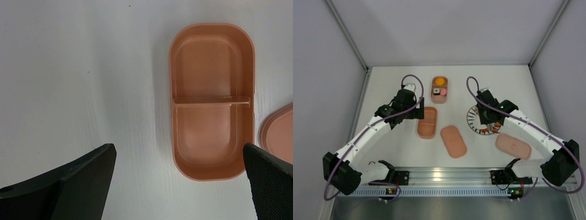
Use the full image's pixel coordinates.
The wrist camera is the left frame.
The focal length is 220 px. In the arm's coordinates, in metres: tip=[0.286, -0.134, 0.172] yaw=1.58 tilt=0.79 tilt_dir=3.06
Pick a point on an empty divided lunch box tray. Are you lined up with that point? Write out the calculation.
Empty divided lunch box tray: at (213, 99)
Going straight down, the gripper lands at: (169, 124)
Gap right in the image ≈ 0.057 m
Gap up in the image ≈ 0.033 m
Image right, in the arm's axes = (cos(yaw), sin(yaw)) = (cos(1.58), sin(1.58)) = (-0.009, 1.000)
Image up, in the arm's axes = (-sin(yaw), cos(yaw)) = (-1.000, -0.009)
Move = gap right * image right + gap up * image up = 0.057 * (-0.009, 1.000) + 0.033 * (-1.000, -0.009) = (-0.034, 0.057) m
New position = tip + move = (0.286, -0.134) + (-0.034, 0.057) = (0.252, -0.077) m
Length of the move = sqrt((-0.034)^2 + 0.057^2) = 0.066 m
Lined up (within 0.02 m)? 0.066 >= 0.02, so no
